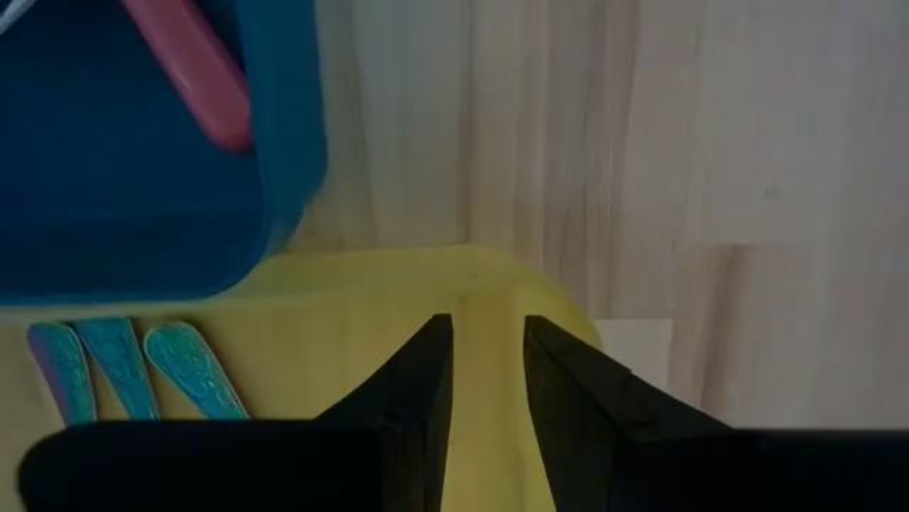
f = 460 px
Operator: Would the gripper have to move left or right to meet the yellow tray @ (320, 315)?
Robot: left
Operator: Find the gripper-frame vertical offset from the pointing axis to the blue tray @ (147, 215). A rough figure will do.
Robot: up 0.02 m
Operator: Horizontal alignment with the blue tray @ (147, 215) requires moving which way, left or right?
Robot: left
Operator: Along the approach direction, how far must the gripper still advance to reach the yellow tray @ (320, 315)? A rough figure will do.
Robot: 0.04 m
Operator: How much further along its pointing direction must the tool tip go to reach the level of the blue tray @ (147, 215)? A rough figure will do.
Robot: 0.05 m
